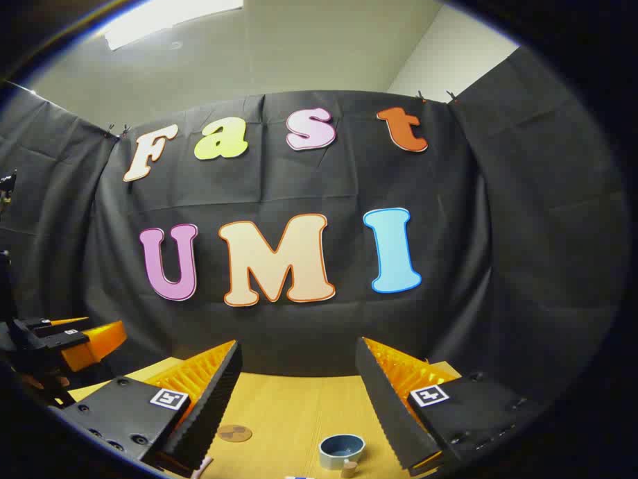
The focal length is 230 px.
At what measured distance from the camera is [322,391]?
53.8 centimetres

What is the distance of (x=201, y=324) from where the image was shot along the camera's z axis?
649 millimetres

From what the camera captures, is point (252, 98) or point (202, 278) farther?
point (252, 98)

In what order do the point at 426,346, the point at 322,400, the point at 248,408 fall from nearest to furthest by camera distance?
the point at 248,408, the point at 322,400, the point at 426,346

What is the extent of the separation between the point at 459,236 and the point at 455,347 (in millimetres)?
474

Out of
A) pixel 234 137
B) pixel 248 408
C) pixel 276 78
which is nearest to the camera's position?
pixel 248 408

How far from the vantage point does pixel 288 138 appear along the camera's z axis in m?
0.794

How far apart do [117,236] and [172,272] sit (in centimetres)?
34.1

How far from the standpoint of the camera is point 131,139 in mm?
707

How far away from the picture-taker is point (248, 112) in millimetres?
797

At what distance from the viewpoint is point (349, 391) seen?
20.75 inches

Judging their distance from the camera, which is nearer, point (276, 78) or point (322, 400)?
point (322, 400)

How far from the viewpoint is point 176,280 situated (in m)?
0.652

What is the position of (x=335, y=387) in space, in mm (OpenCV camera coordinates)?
(66, 530, 559)

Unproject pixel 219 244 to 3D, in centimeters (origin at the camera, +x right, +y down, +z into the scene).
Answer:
(-32.8, 1.8, 68.5)

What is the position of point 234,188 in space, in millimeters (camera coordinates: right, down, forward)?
(-290, -204, 719)

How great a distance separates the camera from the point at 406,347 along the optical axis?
25.16 inches

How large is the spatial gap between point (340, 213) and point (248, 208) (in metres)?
0.309

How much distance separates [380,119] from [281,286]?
89.5 centimetres

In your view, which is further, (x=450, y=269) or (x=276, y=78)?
(x=276, y=78)

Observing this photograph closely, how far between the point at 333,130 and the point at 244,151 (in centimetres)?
37.3

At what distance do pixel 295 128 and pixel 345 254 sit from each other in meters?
0.600

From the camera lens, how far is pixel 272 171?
0.765 m
